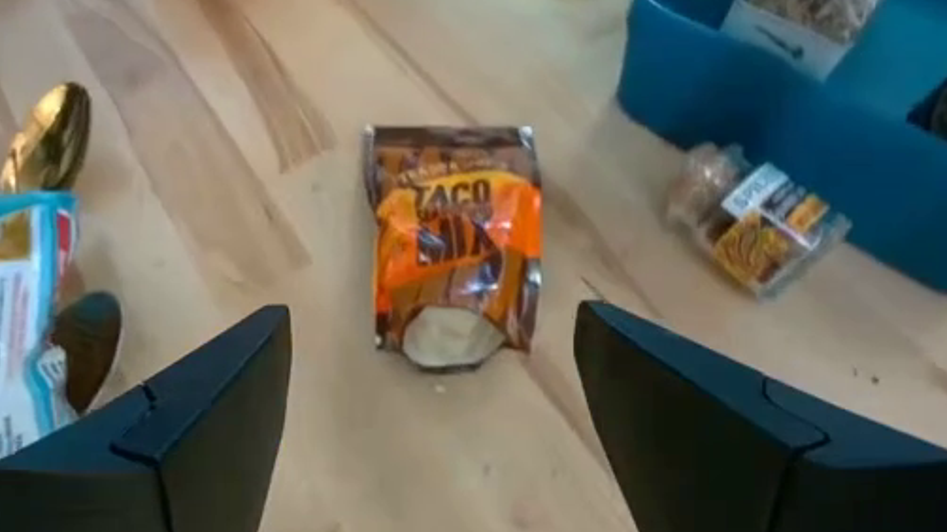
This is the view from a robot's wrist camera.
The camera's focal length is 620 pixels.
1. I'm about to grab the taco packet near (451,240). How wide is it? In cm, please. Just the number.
6.4
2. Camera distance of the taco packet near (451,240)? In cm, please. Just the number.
23.9
